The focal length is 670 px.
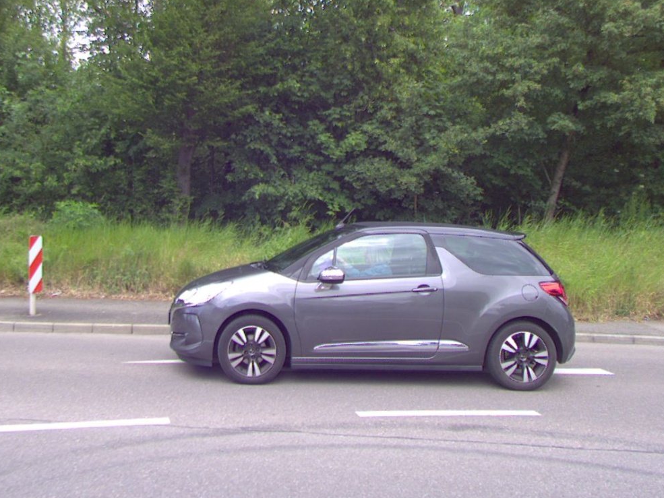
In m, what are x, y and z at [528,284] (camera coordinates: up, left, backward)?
(-0.30, -1.72, -6.27)

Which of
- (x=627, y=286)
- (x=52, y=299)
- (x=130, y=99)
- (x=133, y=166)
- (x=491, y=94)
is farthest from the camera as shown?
(x=133, y=166)

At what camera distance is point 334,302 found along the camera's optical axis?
239 inches

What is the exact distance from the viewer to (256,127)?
14230mm

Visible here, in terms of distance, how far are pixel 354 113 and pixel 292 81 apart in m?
1.52

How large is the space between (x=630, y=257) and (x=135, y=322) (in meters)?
7.57

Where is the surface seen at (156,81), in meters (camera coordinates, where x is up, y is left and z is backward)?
(3.21, 3.51, -12.91)

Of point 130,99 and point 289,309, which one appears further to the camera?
point 130,99

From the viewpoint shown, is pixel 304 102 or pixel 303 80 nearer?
pixel 303 80

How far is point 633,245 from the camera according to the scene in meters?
11.8

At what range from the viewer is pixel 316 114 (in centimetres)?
1538

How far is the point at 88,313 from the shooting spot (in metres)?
8.71

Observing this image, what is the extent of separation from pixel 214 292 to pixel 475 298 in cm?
236

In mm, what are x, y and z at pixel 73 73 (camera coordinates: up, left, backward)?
(4368, 6647, -16411)

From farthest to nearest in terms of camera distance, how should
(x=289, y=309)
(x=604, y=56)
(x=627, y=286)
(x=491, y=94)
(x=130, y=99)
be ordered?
(x=491, y=94)
(x=604, y=56)
(x=130, y=99)
(x=627, y=286)
(x=289, y=309)

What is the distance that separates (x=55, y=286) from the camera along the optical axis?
34.0 ft

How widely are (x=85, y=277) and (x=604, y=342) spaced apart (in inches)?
298

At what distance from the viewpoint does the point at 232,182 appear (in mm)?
17523

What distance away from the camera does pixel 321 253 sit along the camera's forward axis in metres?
6.18

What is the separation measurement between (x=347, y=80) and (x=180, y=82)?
11.8 ft

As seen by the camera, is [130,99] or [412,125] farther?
[412,125]

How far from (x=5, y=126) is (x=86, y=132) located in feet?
6.95

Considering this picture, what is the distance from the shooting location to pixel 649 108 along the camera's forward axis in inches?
478
